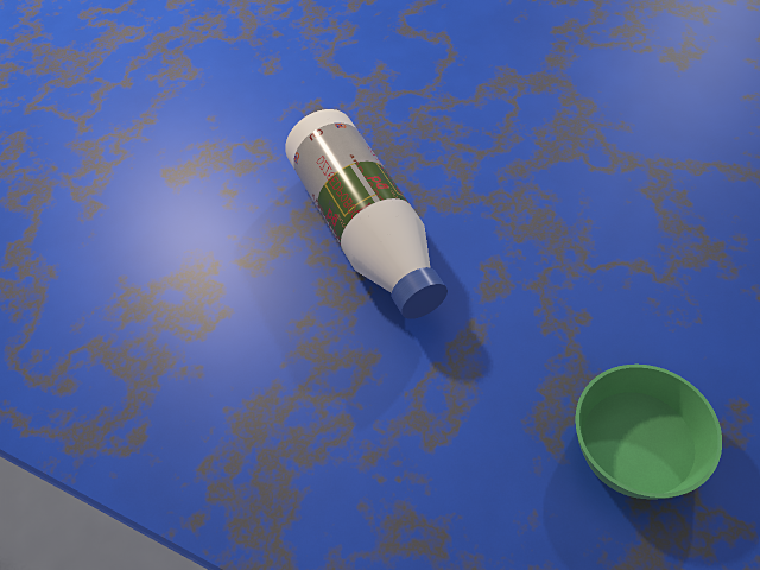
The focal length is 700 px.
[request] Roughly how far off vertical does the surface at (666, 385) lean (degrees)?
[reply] 14
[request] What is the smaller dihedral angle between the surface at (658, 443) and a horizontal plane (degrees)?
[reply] 0
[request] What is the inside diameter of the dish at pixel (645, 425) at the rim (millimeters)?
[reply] 67
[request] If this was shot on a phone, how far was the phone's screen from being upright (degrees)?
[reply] 56
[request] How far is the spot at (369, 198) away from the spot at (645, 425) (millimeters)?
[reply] 199
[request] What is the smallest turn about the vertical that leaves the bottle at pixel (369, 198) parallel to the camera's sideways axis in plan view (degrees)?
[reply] 63
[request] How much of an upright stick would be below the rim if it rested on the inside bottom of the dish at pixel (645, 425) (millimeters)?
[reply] 20
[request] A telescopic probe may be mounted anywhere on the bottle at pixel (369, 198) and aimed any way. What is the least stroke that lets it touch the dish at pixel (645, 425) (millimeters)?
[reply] 93
